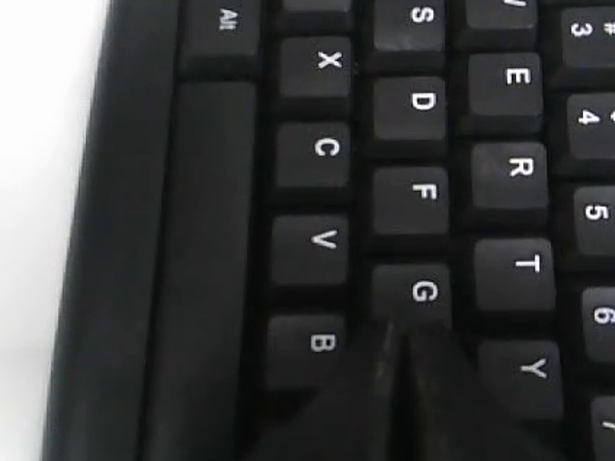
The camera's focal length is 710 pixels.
Need to align with the keyboard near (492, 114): what's my horizontal and vertical correction? In inches, please. Answer in JSON. Use signs: + is right and up. -> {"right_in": 0.7, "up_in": 1.6}
Need to align with the key near (221, 41): what's my horizontal and vertical correction? In inches, please. Answer in JSON. Use signs: + is right and up. -> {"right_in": -1.4, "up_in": 2.1}
The keyboard — how far ahead of the fingertips along the approach axis? In inches, please. Answer in JSON. -> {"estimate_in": 1.4}
What advance is still needed to bring the fingertips level with the key near (221, 41)? In inches, please. Answer in JSON. -> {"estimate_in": 2.0}
